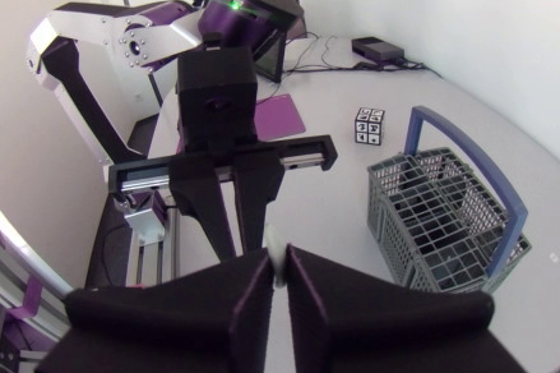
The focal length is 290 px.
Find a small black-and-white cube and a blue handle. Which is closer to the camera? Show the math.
Small black-and-white cube: pixel (370, 127), depth ≈ 61.7 cm
Blue handle: pixel (507, 197), depth ≈ 20.5 cm
Depths: 20.5 < 61.7
Closer: blue handle
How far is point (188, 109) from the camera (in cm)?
15.9
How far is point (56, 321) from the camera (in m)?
0.298
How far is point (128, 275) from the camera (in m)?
0.431
